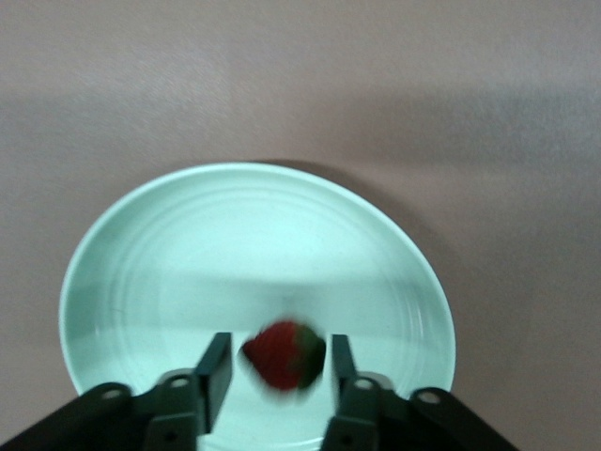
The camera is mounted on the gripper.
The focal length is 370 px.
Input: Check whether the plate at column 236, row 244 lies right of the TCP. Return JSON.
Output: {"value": false}
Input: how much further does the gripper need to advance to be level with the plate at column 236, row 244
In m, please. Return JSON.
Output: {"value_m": 0.028}
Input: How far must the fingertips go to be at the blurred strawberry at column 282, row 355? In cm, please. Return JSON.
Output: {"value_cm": 0.6}
